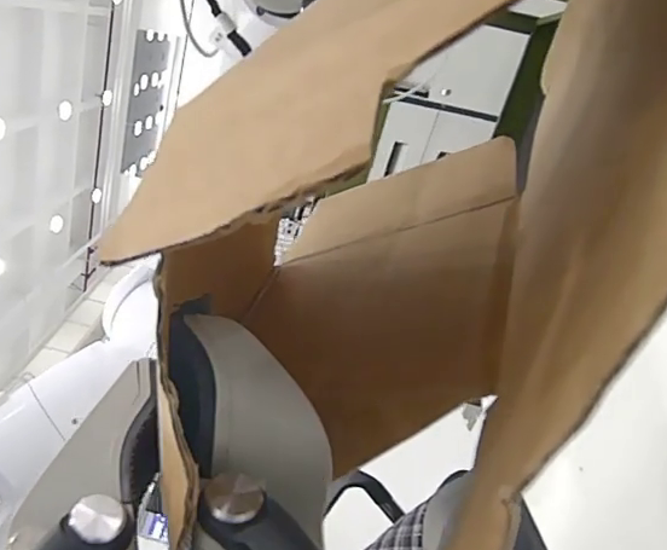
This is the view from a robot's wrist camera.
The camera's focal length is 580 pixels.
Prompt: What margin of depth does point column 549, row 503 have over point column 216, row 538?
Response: 1.3 ft

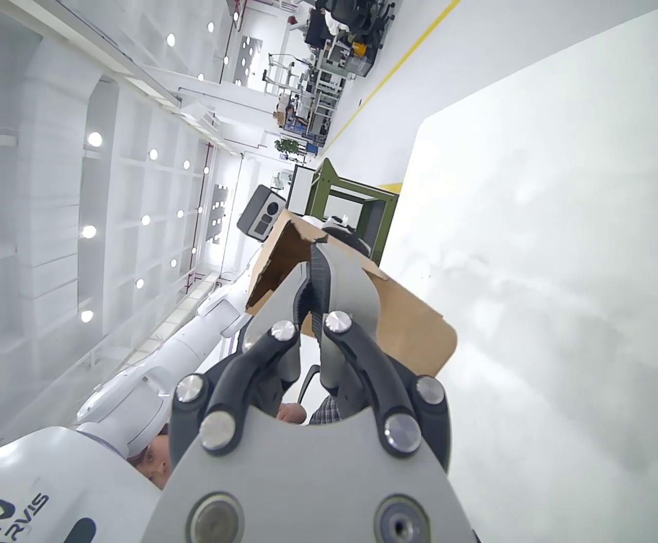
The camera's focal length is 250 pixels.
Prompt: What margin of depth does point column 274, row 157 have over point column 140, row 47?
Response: 7.5 ft

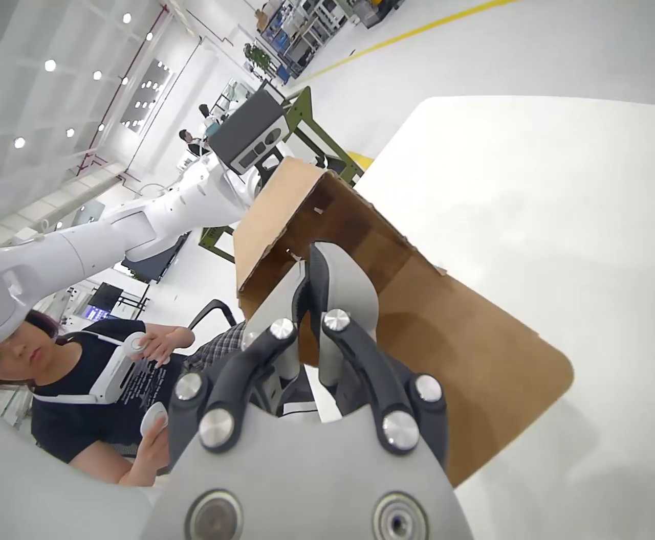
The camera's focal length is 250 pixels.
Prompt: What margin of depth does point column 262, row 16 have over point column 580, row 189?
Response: 10.8 ft

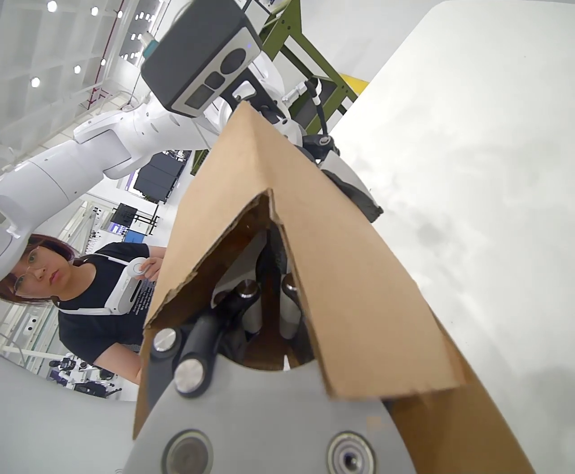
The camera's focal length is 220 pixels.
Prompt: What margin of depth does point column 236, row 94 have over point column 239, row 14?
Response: 0.4 ft

